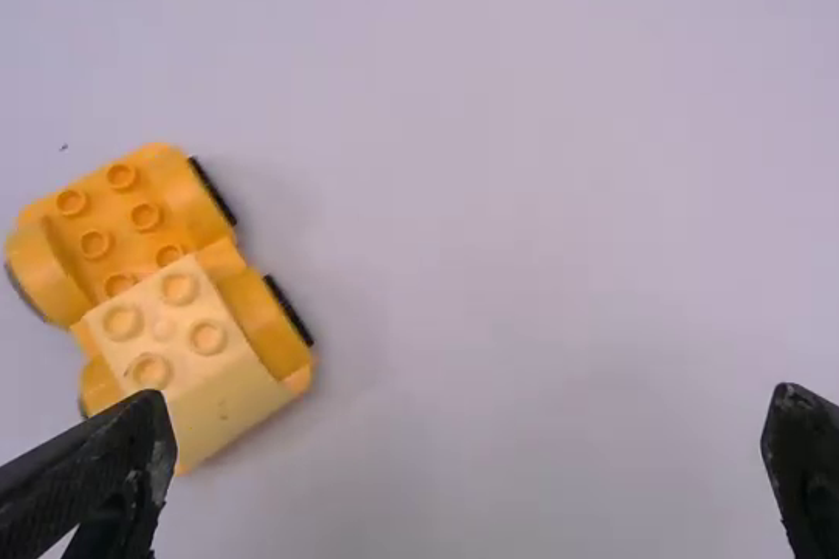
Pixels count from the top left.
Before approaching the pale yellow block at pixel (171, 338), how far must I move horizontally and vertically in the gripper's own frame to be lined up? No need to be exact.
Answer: left: 79 millimeters, then down: 29 millimeters
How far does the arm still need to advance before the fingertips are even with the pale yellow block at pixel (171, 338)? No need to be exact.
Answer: 56 millimeters
